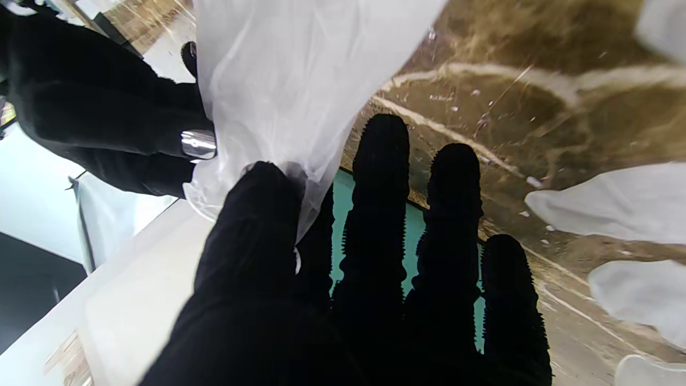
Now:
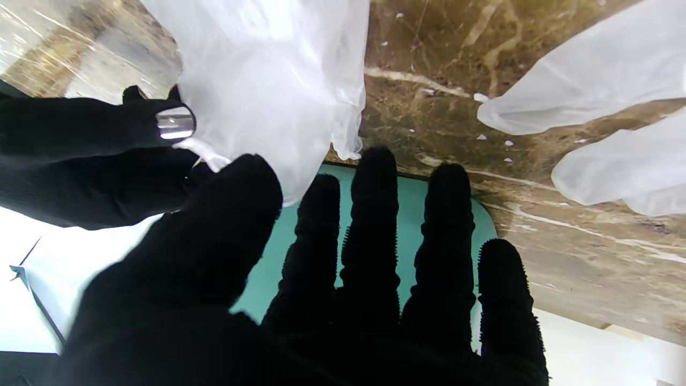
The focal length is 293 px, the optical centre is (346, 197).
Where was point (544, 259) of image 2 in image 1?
[557, 339]
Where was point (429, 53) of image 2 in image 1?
[494, 130]
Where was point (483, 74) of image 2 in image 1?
[541, 163]
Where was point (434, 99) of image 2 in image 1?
[488, 167]
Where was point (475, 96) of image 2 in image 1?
[528, 179]
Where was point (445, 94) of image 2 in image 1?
[499, 167]
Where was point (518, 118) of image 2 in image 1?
[565, 214]
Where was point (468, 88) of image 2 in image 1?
[523, 170]
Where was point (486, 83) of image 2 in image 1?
[542, 172]
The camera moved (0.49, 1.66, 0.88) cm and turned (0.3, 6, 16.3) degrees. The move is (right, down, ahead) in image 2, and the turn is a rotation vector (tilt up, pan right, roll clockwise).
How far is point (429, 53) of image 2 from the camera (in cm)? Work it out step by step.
Same point in image 1: (494, 130)
Lens distortion: small
With the camera's turn undone = (494, 130) rotated by (-0.3, -6, -16.3) degrees = (434, 101)
Parallax in y = 101 − 53 = 48 px
Pixels from centre = 101 − 197 = -96 px
Depth = (focal length × move down − pixels from centre × move ahead) / parallax = (293 × 1.66 − (-96) × 0.88) / 48 = (486.38 − (-84.48)) / 48 = 570.86 / 48 = 11.9 cm
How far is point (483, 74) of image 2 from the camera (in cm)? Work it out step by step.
Same point in image 1: (541, 163)
Lens distortion: small
With the camera's turn undone = (541, 163) rotated by (-0.3, -6, -16.3) degrees = (484, 120)
Parallax in y = 120 − 74 = 46 px
Pixels from centre = 120 − 197 = -77 px
Depth = (focal length × move down − pixels from centre × move ahead) / parallax = (293 × 1.66 − (-77) × 0.88) / 46 = (486.38 − (-67.76)) / 46 = 554.14 / 46 = 12.0 cm
